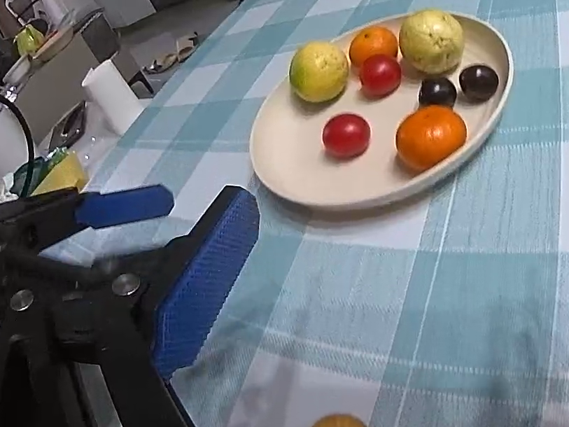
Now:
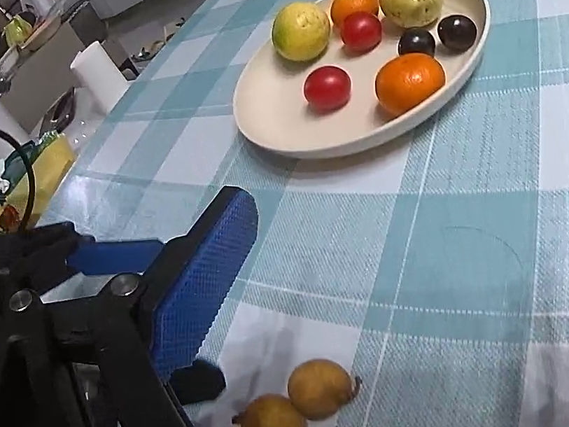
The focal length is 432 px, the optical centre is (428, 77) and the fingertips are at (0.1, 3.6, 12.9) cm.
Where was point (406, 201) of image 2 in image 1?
[426, 258]
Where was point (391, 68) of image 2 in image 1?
[412, 122]
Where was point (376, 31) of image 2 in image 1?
[395, 74]
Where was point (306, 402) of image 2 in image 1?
out of view
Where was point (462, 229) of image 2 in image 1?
[482, 288]
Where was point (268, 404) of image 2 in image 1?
out of view
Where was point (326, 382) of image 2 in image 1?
out of view
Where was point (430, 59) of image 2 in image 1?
[451, 114]
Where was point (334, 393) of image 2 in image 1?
out of view
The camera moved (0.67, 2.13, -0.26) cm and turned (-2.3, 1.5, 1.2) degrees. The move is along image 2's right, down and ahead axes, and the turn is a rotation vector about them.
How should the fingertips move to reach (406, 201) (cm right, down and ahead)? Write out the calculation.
Same point in image 1: (426, 258)
Lens distortion: too large to triangulate
Depth ≈ 21.7 cm
Right of the camera ≈ -1.2 cm
Down from the camera ≈ 6.4 cm
From the fingertips = (right, down, depth) − fingertips = (-1.2, 6.4, 21.7) − (0.1, 3.6, 12.9) = (-1.3, 2.8, 8.8) cm
Would closing now pinch that exact spot? no
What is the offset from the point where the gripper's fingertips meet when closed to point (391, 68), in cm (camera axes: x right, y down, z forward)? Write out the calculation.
Same point in image 1: (412, 122)
Lens distortion: small
Corrected for the turn = (412, 122) rotated by (2.3, -1.5, -1.2) degrees = (401, 105)
Parallax in y = 105 − 68 = 37 px
Pixels from centre = 105 − 77 = 28 px
Depth = (focal length × move down − pixels from centre × move ahead) / parallax = (432 × 2.13 − 28 × (-0.26)) / 37 = (920.16 − (-7.28)) / 37 = 927.44 / 37 = 25.1 cm
Right of the camera = (x − centre x) × depth / focal length = (391 − 428) × 25.1 / 432 = -2.1 cm
Down from the camera = (y − centre y) × depth / focal length = (68 − 77) × 25.1 / 432 = -0.5 cm
From the fingertips = (right, down, depth) − fingertips = (-2.1, -0.5, 25.1) − (0.1, 3.6, 12.9) = (-2.2, -4.1, 12.2) cm
Would closing now pinch that exact spot? no
